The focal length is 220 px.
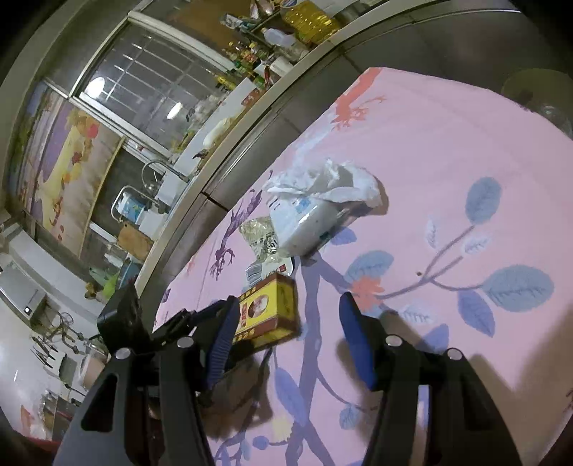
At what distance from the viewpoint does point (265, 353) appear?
0.212m

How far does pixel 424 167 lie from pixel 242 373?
0.288m

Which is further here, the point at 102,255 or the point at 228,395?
the point at 102,255

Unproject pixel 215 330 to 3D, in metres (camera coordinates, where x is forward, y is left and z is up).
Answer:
(0.088, 0.032, -0.038)

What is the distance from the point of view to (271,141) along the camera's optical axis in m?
0.714

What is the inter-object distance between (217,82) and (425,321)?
1.456 meters

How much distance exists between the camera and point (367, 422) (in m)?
0.104

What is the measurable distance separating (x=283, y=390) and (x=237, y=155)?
71.8 cm

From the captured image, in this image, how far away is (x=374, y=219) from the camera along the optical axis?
0.185 m

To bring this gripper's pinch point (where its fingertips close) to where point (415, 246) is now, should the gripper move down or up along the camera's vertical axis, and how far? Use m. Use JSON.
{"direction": "up", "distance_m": 0.035}

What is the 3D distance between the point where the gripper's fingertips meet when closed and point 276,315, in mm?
68

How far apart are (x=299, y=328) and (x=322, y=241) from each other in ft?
0.299

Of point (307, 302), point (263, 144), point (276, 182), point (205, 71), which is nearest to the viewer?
point (307, 302)

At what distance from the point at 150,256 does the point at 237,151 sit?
551 millimetres

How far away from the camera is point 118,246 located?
1.192 metres

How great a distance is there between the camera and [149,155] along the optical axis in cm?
106.7

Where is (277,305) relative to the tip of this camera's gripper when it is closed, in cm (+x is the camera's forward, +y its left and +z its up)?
(6.8, 1.1, -2.0)

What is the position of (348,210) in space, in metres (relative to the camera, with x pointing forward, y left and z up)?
(0.214, -0.061, 0.034)

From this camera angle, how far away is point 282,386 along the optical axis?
0.173 m

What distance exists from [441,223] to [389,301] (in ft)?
0.226

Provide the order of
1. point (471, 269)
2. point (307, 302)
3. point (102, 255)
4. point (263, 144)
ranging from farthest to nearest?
point (102, 255) → point (263, 144) → point (307, 302) → point (471, 269)

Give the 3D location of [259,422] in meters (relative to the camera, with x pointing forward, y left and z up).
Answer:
(0.166, 0.029, -0.179)

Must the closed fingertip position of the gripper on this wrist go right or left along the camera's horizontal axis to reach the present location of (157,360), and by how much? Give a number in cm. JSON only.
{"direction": "left", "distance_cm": 5.5}

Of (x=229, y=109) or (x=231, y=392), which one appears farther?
(x=229, y=109)

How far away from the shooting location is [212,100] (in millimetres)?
1044

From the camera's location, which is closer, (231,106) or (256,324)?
(256,324)

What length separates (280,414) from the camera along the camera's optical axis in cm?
15.7
